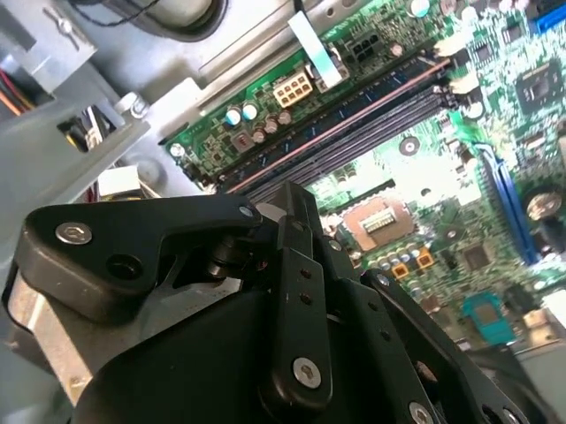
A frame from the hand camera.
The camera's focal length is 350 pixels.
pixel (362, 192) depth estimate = 0.225 m.
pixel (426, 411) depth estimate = 0.065 m.
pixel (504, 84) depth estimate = 0.188 m.
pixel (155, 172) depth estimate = 0.232 m.
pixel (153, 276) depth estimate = 0.070 m.
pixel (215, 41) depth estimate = 0.193 m.
